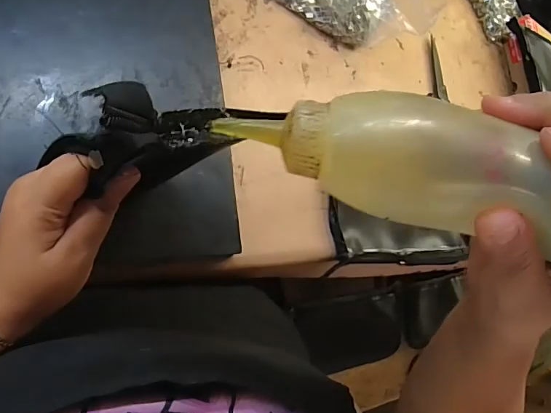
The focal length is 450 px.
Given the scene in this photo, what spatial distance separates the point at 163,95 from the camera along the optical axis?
397 millimetres

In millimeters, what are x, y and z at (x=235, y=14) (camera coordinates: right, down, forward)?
(-36, -217, 474)

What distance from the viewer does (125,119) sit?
0.14m

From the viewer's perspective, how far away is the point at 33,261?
214 mm

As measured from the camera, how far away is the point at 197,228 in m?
0.40

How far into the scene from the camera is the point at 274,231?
45.1 centimetres

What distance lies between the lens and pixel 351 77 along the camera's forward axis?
53.5 centimetres

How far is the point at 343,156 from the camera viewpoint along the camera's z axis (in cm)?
15.0

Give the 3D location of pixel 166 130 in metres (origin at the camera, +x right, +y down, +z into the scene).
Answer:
(-0.036, -0.027, 0.149)

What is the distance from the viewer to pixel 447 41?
64.4 cm

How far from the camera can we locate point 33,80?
0.34 m
